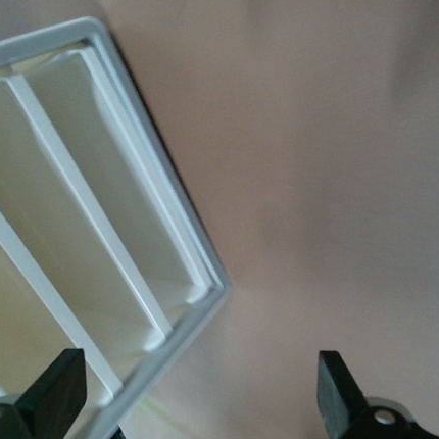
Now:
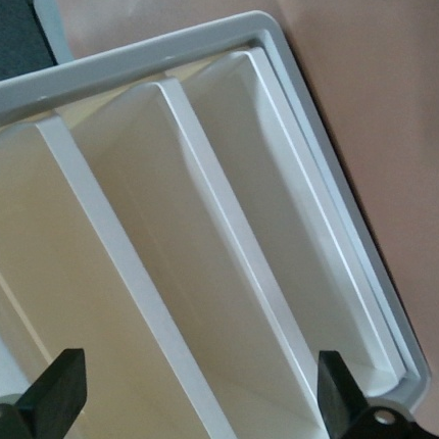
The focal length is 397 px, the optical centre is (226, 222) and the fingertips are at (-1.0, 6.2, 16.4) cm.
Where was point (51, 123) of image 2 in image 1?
out of view
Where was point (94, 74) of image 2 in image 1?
out of view
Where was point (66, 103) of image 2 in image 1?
out of view
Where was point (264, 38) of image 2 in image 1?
[94, 39]
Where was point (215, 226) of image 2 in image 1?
[64, 191]
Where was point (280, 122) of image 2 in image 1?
[110, 106]
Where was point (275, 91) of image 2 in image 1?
[104, 82]
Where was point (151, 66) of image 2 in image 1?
out of view
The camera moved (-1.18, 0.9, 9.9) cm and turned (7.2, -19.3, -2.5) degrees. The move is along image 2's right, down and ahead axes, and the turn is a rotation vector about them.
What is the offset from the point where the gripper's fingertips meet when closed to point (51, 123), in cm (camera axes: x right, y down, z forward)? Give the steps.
Same point in image 1: out of view, so can't triangulate
Depth by eye ≈ 17.9 cm
Right of the camera = (x - centre x) · depth / focal length = (51 - 226) · 17.9 / 397 = -7.9 cm
Down from the camera = (y - centre y) · depth / focal length = (123 - 222) · 17.9 / 397 = -4.5 cm
Offset = (right, down, depth) - fingertips = (-7.9, -4.5, 17.9) - (-1.0, 6.2, 16.4) = (-6.9, -10.7, 1.5) cm
Between the fingers? no
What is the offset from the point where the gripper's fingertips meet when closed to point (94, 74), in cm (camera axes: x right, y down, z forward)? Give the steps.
Same point in image 1: out of view, so can't triangulate
Depth by eye ≈ 18.6 cm
Right of the camera = (x - centre x) · depth / focal length = (94 - 226) · 18.6 / 397 = -6.2 cm
Down from the camera = (y - centre y) · depth / focal length = (74 - 222) · 18.6 / 397 = -6.9 cm
Offset = (right, down, depth) - fingertips = (-6.2, -6.9, 18.6) - (-1.0, 6.2, 16.4) = (-5.2, -13.1, 2.2) cm
Between the fingers? no
